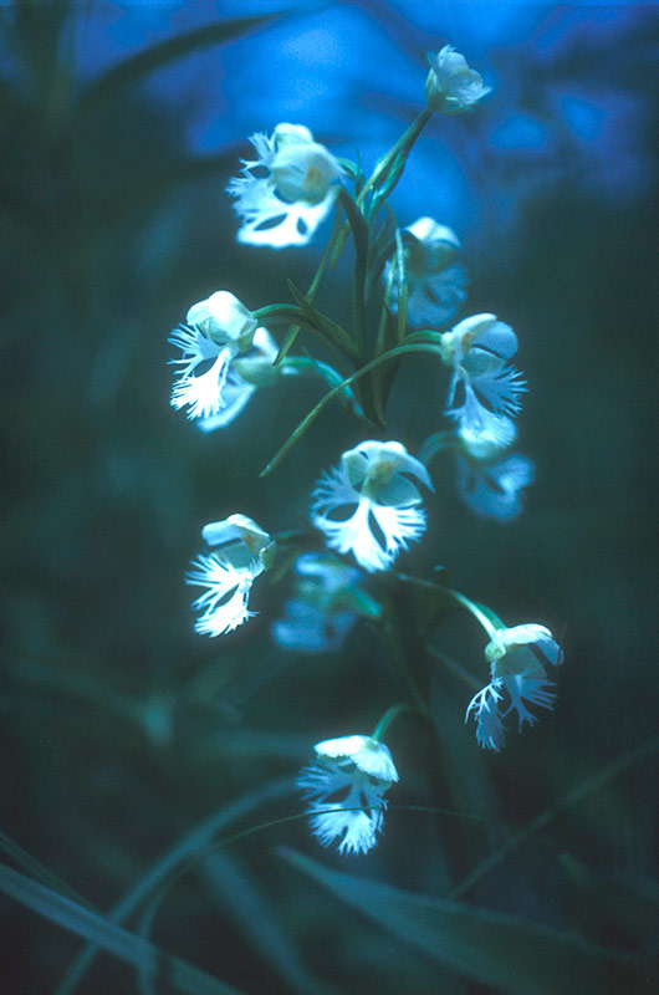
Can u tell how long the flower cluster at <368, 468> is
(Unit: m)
About 0.147 m.
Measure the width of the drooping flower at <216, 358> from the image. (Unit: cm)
About 1.9 cm.
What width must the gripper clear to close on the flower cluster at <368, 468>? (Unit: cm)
About 6.3 cm.
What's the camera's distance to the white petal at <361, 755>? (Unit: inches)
About 6.8 in.
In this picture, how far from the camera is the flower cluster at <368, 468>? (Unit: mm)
About 169 mm.
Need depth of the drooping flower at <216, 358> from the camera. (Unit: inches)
About 7.2 in.
